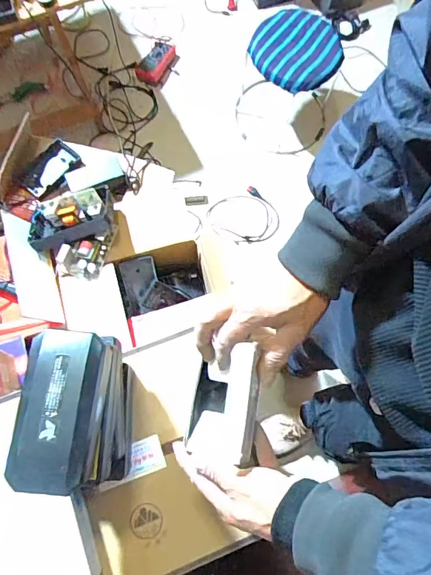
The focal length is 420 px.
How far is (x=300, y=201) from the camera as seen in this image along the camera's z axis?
146.9 cm

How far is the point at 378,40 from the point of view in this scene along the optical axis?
1.75m

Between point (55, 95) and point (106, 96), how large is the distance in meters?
0.18

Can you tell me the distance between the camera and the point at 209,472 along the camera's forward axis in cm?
41.2

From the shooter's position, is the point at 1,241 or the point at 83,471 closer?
the point at 83,471

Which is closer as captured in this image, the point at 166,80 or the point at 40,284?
the point at 40,284

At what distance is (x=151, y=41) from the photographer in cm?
158.2

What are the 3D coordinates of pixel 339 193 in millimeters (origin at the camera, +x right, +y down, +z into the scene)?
(108, -82, 363)

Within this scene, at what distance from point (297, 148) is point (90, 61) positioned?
829mm

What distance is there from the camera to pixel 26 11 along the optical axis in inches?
37.46

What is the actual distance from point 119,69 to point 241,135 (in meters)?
0.51

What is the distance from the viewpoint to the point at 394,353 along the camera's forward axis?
39.3cm

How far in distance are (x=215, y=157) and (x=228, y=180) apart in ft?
0.36

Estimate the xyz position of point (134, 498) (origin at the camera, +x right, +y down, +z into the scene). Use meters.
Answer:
(-0.122, 0.317, 0.627)

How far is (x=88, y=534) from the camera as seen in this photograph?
584 mm

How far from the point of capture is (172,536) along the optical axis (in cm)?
60.7

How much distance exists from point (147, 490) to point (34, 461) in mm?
265

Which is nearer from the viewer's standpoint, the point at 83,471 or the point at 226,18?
the point at 83,471

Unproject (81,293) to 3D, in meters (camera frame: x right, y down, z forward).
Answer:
(-0.344, 0.016, 1.071)

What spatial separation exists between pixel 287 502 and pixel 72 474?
0.22 metres

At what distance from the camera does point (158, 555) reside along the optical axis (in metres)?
0.60

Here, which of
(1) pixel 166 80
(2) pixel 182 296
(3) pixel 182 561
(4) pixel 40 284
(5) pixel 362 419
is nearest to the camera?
(3) pixel 182 561

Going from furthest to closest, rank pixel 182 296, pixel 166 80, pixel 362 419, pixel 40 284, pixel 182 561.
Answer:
pixel 166 80, pixel 182 296, pixel 40 284, pixel 362 419, pixel 182 561
